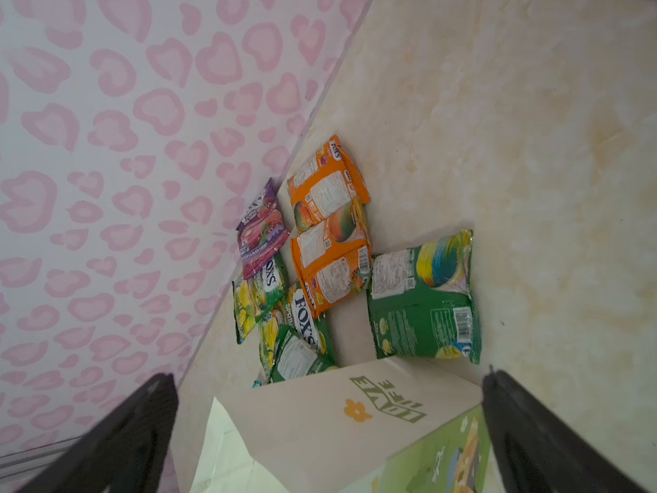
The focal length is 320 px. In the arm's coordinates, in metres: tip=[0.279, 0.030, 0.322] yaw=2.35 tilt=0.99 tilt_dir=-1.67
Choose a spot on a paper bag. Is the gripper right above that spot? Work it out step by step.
Paper bag: at (312, 432)
Spot straight below the gripper: (550, 325)
Error right in the image ≈ -0.106 m
Error up in the image ≈ -0.061 m
Image right, in the arm's axes = (cos(yaw), sin(yaw)) = (cos(2.35), sin(2.35)) = (-0.703, 0.711)
Image up, in the arm's axes = (-sin(yaw), cos(yaw)) = (-0.711, -0.703)
Move = error right × image right + error up × image up = -0.106 × (-0.703, 0.711) + (-0.061) × (-0.711, -0.703) = (0.118, -0.032) m
Goal = tip + move = (0.279, 0.030) + (0.118, -0.032) = (0.397, -0.002) m
Distance to move = √(0.118² + (-0.032)²) = 0.122 m
Lined up (within 0.02 m)? 0.122 ≥ 0.02, so no
